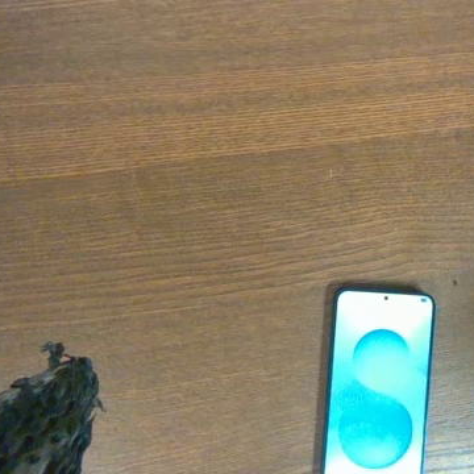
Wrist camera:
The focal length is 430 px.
How far off is the phone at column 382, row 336 from the hand's fingertips?
approximately 0.234 m
